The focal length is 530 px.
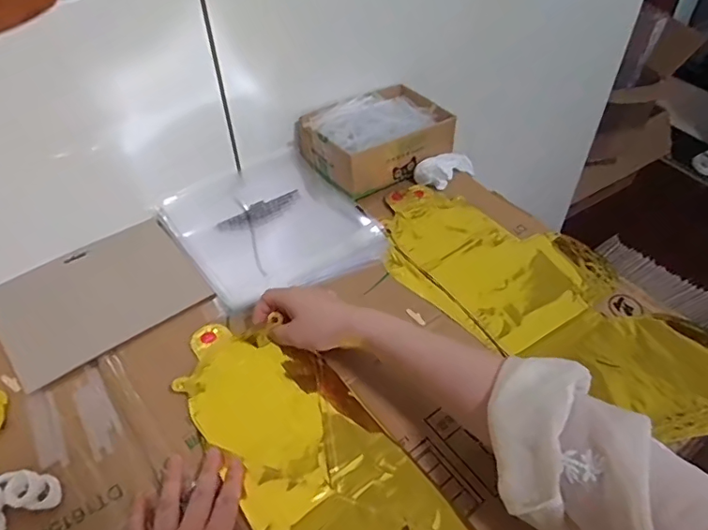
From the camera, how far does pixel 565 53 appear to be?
124.8 centimetres

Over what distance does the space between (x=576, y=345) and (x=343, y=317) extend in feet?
0.855

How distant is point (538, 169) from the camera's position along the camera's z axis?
4.945 feet

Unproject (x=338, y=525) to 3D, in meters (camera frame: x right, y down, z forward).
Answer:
(-0.011, 0.211, 0.430)

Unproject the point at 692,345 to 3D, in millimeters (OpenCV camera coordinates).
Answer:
(368, 87, 550)

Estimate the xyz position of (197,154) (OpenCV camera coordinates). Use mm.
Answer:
(-203, -146, 708)

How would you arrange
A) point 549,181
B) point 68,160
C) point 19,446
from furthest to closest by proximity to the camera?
point 549,181 > point 68,160 > point 19,446

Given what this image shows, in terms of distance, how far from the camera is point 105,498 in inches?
17.85

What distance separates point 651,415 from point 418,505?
257 millimetres

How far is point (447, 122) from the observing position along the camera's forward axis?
0.728 meters

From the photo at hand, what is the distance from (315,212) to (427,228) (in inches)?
8.88

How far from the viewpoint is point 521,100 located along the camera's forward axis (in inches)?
54.61

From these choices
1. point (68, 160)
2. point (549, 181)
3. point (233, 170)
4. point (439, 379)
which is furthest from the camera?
point (549, 181)

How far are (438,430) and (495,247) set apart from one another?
0.259 metres

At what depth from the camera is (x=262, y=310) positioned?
55.1 centimetres

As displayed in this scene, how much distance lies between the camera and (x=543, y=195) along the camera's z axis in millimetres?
1566

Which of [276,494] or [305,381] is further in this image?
[305,381]

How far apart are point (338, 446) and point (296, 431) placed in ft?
0.137

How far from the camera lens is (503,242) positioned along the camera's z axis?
0.657m

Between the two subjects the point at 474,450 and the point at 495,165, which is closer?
the point at 474,450

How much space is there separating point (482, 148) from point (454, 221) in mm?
904

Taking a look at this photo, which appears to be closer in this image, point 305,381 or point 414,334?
point 414,334

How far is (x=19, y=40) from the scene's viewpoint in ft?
1.903
